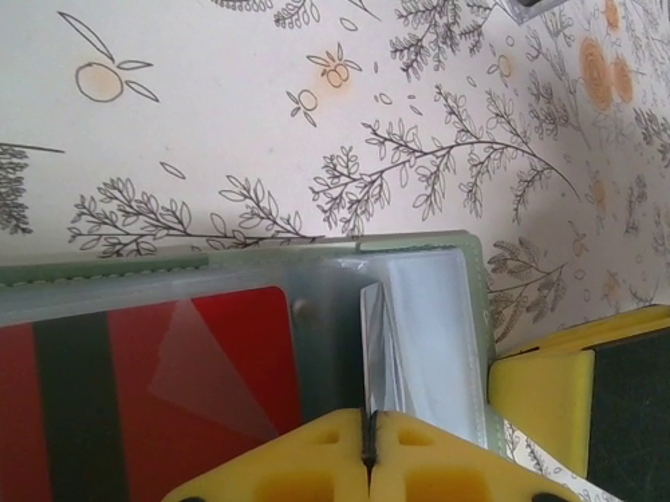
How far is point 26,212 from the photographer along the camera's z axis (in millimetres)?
93

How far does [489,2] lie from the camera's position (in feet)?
0.671

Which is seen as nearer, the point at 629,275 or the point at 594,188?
the point at 594,188

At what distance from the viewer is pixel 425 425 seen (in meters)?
0.082

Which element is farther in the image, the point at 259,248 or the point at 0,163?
the point at 259,248

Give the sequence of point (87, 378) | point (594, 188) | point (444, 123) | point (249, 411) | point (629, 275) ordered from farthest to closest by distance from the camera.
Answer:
point (629, 275)
point (594, 188)
point (444, 123)
point (249, 411)
point (87, 378)

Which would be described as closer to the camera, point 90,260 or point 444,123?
point 90,260

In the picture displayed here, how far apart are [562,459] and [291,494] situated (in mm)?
103

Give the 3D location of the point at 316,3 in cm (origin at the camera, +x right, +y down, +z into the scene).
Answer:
(-0.5, -6.8, 14.3)

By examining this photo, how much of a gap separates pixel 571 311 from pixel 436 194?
0.331ft

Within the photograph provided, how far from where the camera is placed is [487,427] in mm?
170

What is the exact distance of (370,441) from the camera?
0.253 ft

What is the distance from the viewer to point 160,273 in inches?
3.96

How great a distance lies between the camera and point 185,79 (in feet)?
0.378

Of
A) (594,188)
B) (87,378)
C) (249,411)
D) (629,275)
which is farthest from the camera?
(629,275)

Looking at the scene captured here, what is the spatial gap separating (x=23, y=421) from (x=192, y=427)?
2.9cm

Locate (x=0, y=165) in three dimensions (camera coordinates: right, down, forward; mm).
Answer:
(-57, -15, 91)

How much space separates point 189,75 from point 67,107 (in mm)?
27

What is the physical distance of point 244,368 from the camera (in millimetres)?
109

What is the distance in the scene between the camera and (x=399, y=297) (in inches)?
5.75

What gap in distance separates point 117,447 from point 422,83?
137 mm

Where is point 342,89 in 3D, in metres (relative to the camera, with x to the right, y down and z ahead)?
(0.002, -0.045, 0.146)

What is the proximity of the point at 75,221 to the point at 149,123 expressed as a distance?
0.083 feet
